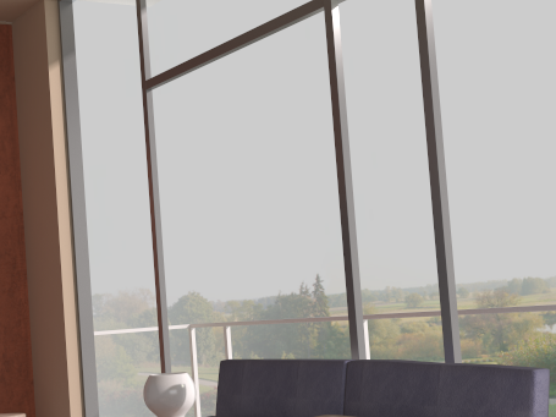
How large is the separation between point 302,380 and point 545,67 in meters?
20.4

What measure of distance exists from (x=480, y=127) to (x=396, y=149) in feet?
5.92

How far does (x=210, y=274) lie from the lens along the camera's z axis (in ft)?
77.1

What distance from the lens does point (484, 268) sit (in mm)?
22971

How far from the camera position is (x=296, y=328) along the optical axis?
23.2 m

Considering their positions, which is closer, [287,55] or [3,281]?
[3,281]

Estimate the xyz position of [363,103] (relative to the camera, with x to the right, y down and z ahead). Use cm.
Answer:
(182, -225, 2349)

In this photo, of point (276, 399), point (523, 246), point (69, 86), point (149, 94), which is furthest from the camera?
point (523, 246)

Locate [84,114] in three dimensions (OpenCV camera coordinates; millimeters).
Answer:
(-4316, -2102, 24088)

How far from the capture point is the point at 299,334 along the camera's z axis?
76.2 feet

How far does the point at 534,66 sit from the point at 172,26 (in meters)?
7.81

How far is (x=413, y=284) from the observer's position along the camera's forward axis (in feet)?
75.7

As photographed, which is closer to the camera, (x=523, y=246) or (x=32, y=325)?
(x=32, y=325)

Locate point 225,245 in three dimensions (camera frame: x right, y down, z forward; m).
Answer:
(-1.15, 0.80, 23.54)

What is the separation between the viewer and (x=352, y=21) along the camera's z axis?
77.7ft

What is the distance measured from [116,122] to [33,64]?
56.8ft

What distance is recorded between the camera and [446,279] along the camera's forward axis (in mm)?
3932

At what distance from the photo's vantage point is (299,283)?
76.5 ft

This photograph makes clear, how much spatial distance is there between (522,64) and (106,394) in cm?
1136

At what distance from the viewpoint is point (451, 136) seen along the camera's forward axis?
76.3 feet

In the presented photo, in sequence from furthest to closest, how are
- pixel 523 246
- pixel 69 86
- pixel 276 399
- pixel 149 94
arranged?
pixel 523 246
pixel 69 86
pixel 149 94
pixel 276 399

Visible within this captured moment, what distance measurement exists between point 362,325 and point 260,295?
19.1 meters
